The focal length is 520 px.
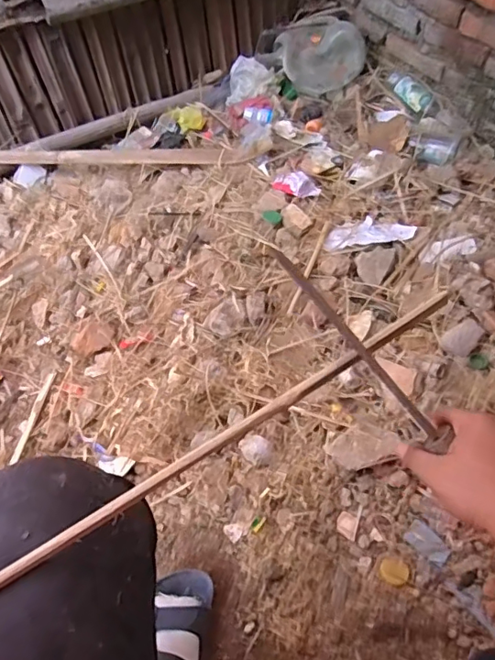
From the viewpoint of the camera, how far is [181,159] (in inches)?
51.49

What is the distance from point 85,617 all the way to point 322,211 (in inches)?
36.95

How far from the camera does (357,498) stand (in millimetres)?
798

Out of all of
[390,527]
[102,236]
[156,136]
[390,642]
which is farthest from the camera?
[156,136]

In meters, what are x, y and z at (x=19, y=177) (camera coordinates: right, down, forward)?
(-0.561, -0.376, 1.287)

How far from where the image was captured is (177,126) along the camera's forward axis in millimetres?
1373

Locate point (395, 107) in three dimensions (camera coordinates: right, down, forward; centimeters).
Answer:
(37.9, -56.9, 133.7)

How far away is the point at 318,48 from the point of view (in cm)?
141.0

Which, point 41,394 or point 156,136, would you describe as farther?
point 156,136

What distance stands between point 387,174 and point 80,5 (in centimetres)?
77.6

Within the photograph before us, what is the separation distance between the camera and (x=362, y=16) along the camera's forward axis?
144.5 cm

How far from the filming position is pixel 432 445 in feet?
1.43

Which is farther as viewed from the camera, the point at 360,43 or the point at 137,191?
the point at 360,43

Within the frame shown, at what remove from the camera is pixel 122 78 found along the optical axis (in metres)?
1.36

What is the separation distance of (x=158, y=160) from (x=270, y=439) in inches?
31.81

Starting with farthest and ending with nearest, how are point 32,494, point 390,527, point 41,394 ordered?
point 41,394 → point 390,527 → point 32,494

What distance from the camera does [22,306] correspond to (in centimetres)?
108.3

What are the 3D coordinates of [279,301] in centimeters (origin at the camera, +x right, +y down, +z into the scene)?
(6.1, -5.6, 101.4)

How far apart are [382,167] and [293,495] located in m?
0.77

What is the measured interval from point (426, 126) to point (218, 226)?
0.57m

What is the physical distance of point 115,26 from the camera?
127.9cm

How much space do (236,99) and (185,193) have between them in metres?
0.37

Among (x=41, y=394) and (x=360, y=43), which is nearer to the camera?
(x=41, y=394)
